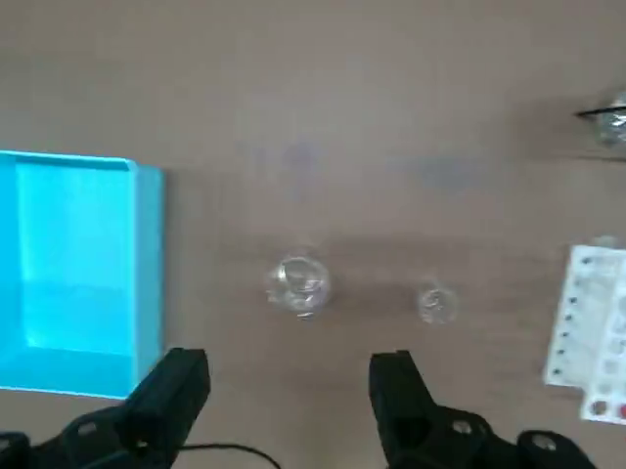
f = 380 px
The surface at column 179, row 311 has a depth from the camera of 59.2 centimeters.
Going straight from the surface at column 461, row 425 to the surface at column 374, row 122 covers 49.4 centimeters.
From the viewpoint of this photo, the surface at column 55, row 98 is 54.7 centimeters away.
